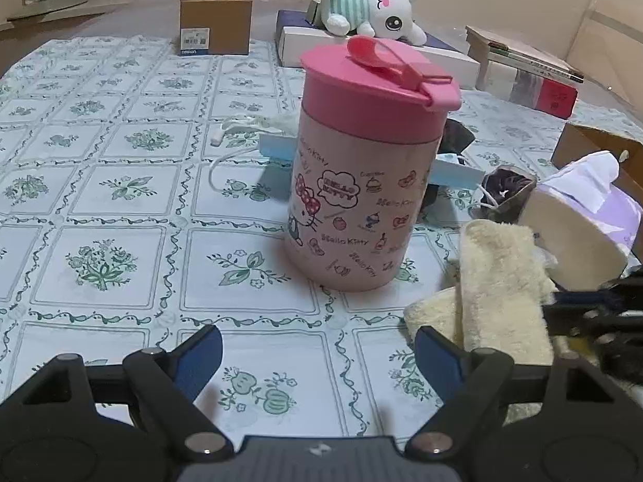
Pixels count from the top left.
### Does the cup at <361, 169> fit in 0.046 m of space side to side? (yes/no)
no

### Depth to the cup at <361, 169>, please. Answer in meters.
0.199 m

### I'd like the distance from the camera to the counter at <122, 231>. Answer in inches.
10.0 in

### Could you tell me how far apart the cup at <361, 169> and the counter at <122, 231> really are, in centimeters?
17.5 cm

